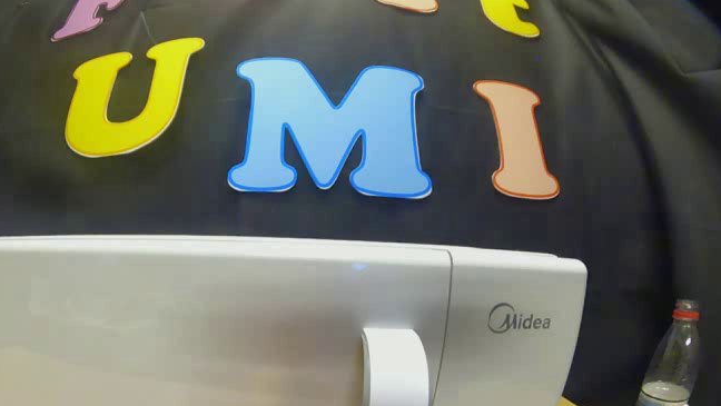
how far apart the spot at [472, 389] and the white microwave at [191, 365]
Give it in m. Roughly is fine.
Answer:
Estimated: 0.11 m.
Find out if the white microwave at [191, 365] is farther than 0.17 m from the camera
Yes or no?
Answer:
No.
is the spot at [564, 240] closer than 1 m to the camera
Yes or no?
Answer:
Yes.
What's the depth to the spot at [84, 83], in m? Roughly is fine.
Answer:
Close to 0.60 m.
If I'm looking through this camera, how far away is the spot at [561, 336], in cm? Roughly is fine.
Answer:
Somewhere near 13 cm.
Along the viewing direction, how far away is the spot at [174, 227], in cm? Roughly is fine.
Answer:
Looks like 53 cm.
